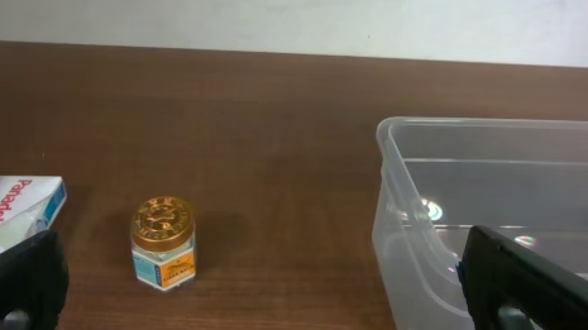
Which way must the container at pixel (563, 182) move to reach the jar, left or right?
Left
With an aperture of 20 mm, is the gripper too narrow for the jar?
Yes
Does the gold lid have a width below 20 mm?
No
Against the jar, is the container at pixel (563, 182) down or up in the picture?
Up
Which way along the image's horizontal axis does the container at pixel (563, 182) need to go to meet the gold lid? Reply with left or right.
Left
